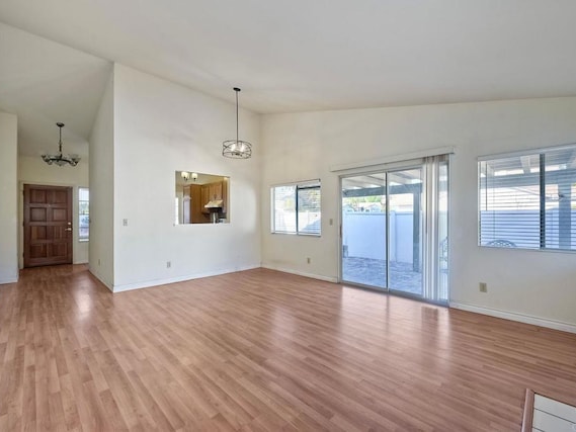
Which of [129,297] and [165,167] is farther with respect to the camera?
[165,167]

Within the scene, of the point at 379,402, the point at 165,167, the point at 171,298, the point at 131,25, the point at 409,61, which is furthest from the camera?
the point at 165,167

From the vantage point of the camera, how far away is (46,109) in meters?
5.61

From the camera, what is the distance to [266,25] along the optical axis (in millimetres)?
2842

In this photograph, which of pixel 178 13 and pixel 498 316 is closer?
pixel 178 13

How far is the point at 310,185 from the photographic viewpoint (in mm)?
5993

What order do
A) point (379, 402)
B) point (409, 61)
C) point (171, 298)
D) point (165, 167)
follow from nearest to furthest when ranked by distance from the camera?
point (379, 402) < point (409, 61) < point (171, 298) < point (165, 167)

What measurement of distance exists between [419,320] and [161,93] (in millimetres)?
5515

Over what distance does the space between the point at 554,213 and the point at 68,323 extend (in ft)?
18.9

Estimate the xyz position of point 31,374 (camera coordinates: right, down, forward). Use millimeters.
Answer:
(-2031, 1259, 2223)

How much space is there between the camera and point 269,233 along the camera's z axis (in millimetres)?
6759

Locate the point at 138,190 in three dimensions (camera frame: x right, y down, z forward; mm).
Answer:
(-2613, -440, 4917)

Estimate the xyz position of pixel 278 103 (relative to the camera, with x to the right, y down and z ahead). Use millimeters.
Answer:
(-185, -2200, 5580)

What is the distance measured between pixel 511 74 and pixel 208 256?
5.39 m

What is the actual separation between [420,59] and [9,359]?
4.66 metres

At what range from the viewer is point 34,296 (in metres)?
4.50

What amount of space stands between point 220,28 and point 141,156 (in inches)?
110

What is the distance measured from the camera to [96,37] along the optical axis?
378 cm

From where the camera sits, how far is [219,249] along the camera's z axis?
6.08m

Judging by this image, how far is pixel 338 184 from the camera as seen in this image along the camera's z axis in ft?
17.8

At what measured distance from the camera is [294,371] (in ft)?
7.52

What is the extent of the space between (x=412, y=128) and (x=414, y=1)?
2.53 m

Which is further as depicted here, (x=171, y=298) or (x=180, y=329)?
(x=171, y=298)
